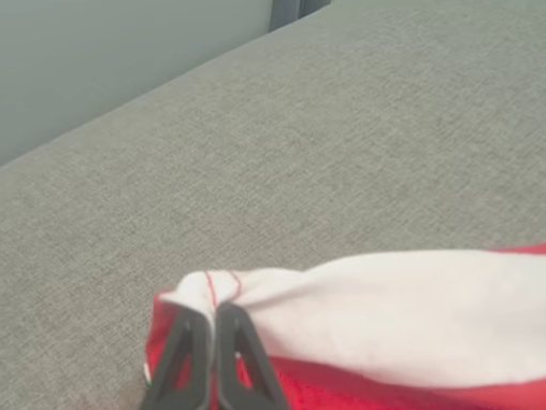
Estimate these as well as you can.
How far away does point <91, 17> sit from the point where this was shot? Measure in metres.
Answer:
around 0.482 metres
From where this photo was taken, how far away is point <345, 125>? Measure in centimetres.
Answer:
around 27.4 centimetres
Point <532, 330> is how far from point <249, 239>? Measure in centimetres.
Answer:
around 10.3 centimetres
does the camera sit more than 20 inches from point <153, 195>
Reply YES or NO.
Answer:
NO
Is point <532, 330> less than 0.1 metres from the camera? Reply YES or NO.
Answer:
NO
